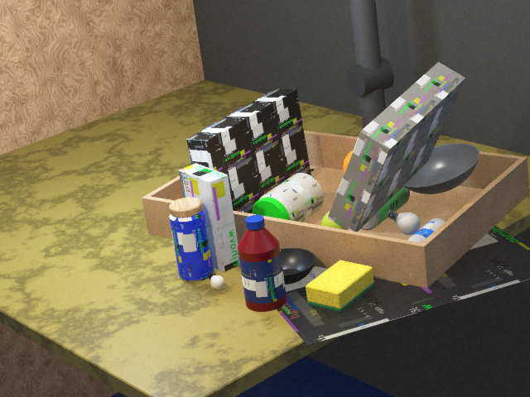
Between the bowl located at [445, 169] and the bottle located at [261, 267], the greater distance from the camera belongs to the bowl.
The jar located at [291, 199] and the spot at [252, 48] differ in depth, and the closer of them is the jar located at [291, 199].
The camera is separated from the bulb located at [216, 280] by 204 centimetres.
